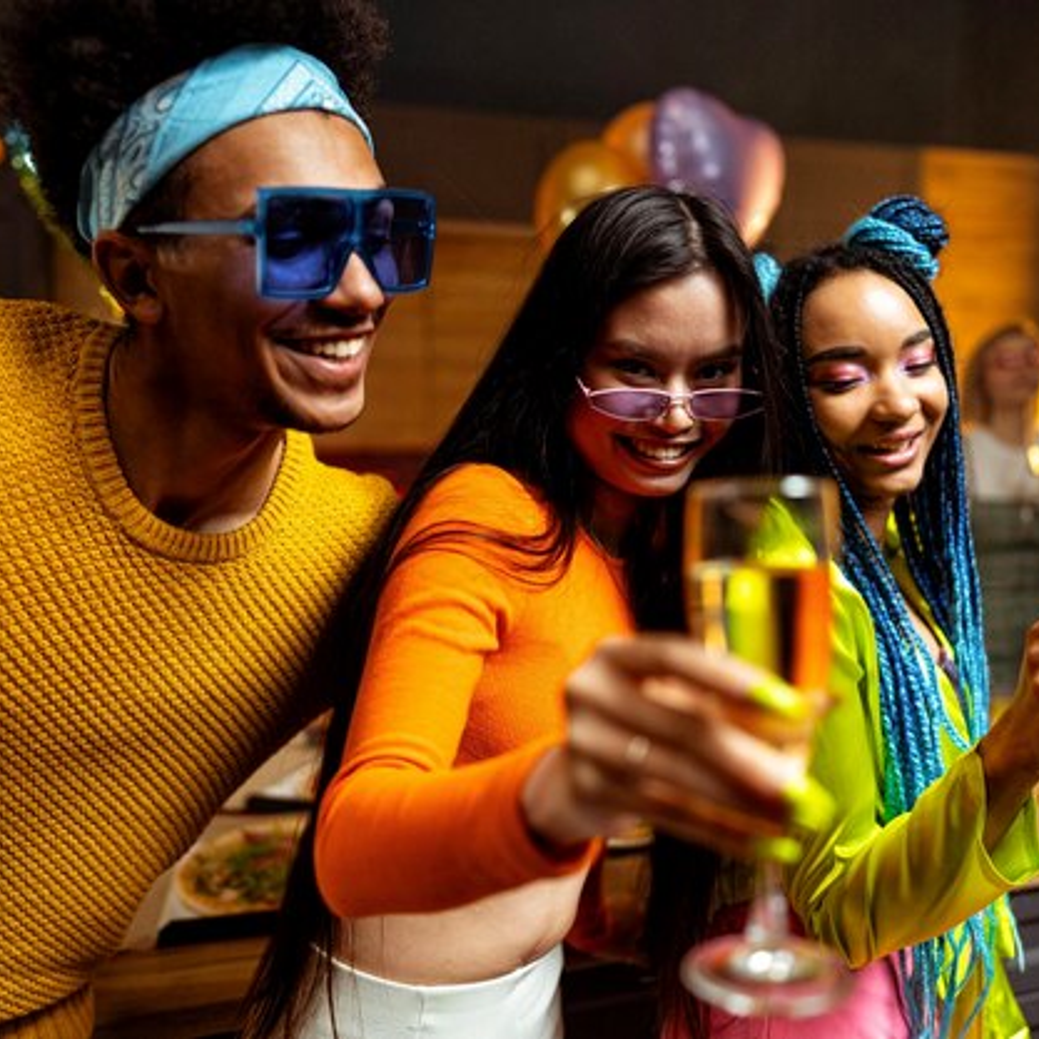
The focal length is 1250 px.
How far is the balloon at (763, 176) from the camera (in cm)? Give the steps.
Edges: (764, 123), (753, 248)
Real span ≈ 38.6 cm
Apparent span = √((764 - 753)² + (248 - 123)²) = 125 px
Depth = focal length × real span / apparent span = 1250 × 38.6 / 125 = 386.0 cm
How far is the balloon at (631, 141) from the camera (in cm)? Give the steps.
Edges: (642, 101), (638, 181)
Real span ≈ 25.5 cm
Apparent span = √((642 - 638)² + (181 - 101)²) = 80 px
Depth = focal length × real span / apparent span = 1250 × 25.5 / 80 = 398.4 cm
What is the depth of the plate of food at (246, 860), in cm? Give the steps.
Edges: (177, 867), (290, 867)
Real span ≈ 15.5 cm
Apparent span = 290 - 177 = 113 px
Depth = focal length × real span / apparent span = 1250 × 15.5 / 113 = 171.5 cm
